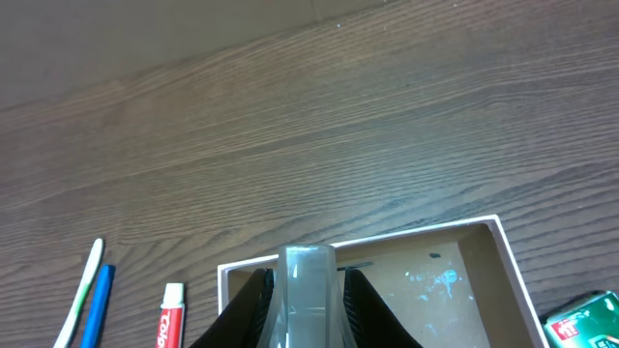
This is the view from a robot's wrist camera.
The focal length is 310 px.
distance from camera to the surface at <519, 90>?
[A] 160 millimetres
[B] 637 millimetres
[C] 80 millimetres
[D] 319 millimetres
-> [D]
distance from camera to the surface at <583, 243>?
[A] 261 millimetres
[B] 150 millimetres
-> [A]
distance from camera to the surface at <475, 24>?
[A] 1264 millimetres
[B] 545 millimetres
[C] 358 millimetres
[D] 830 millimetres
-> [C]
